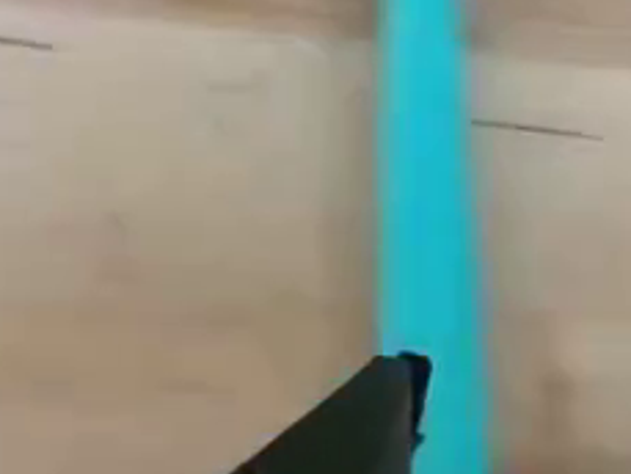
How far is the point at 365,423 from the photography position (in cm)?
8.6

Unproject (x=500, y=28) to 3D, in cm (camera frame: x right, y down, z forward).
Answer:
(3.2, -3.6, 15.2)

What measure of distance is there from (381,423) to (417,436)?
7.0cm

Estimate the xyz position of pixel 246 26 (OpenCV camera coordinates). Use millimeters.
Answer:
(-10, -33, 144)

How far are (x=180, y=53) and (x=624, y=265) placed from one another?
9.0 centimetres

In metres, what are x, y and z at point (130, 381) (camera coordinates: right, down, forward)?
(-0.030, 0.024, 0.154)

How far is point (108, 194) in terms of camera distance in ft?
0.480

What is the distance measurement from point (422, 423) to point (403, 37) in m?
0.064

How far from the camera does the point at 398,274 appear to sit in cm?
15.0

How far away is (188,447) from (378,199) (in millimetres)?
54

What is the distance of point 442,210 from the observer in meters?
0.149

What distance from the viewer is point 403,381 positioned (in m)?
0.097

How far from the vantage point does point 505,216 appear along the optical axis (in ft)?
0.527

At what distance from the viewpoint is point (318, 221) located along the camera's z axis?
154 millimetres

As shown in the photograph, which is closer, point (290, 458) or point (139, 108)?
point (290, 458)

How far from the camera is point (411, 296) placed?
0.150 metres

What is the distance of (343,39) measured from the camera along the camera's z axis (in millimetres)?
147

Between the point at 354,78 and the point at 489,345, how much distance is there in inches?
2.19

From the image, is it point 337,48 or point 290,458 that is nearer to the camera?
point 290,458

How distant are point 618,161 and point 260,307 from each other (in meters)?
0.071
